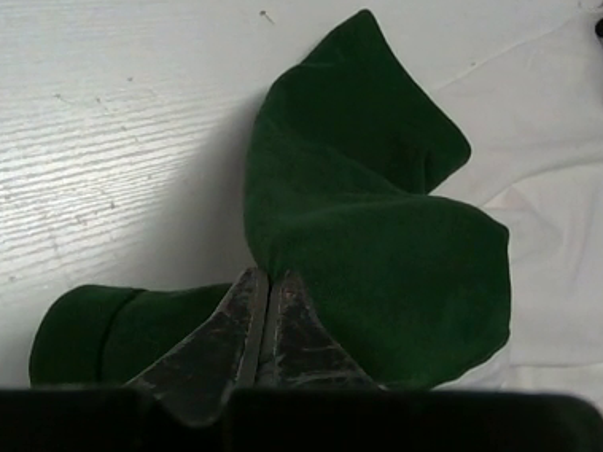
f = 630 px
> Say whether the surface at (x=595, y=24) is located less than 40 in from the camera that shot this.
yes
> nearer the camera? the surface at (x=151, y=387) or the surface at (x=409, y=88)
The surface at (x=151, y=387), it seems.
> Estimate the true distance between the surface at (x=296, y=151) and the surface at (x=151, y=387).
That's roughly 9.1 in.
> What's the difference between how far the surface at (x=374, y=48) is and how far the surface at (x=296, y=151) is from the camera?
By about 3.1 in.
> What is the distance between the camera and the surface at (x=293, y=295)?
Looks like 4.9 in.
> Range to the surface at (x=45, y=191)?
Roughly 11.9 in from the viewpoint.
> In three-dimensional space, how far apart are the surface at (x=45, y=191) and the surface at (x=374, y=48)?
They're about 8.2 in apart.
